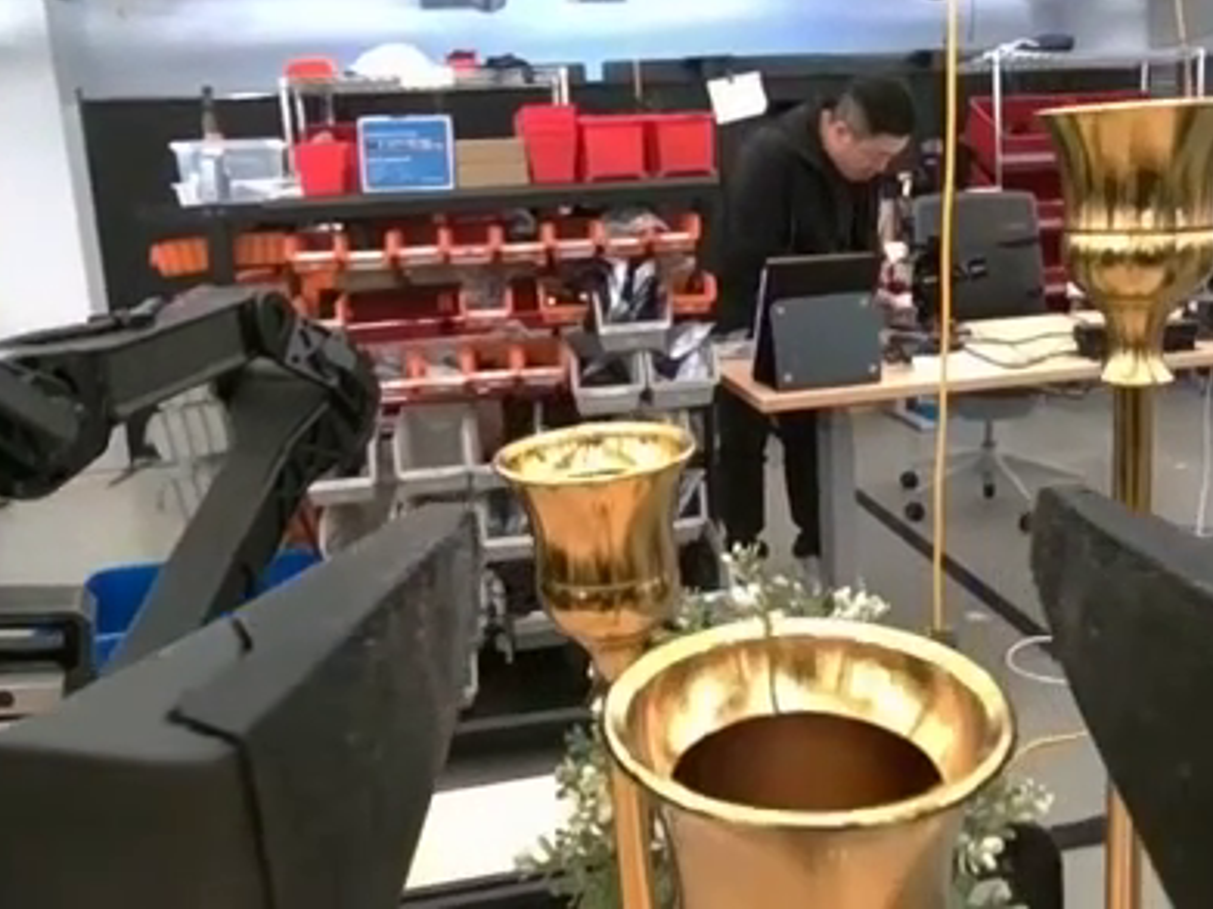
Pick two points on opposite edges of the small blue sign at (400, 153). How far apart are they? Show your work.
Real span ≈ 18.5 cm
Endpoints: (361, 153), (454, 153)
Apparent span = 454 - 361 = 93 px
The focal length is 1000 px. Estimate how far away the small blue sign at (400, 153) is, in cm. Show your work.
Depth = focal length × real span / apparent span = 1000 × 18.5 / 93 = 198.9 cm
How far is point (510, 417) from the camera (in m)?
2.135
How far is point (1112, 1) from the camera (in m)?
5.147
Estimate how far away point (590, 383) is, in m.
2.085
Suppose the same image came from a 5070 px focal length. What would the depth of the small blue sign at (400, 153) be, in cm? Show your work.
Depth = focal length × real span / apparent span = 5070 × 18.5 / 93 = 1008.5 cm
